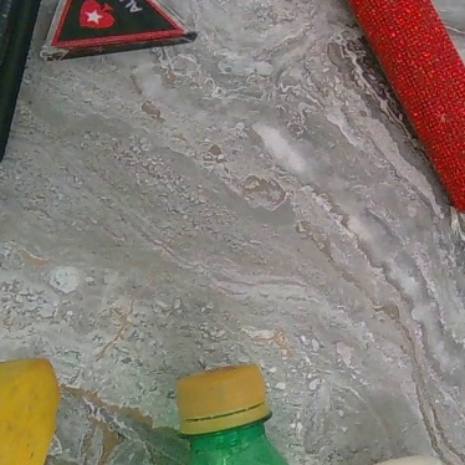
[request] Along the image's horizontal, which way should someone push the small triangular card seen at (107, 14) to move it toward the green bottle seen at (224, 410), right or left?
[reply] Right.
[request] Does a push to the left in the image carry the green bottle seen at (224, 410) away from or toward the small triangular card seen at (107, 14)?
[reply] Toward.
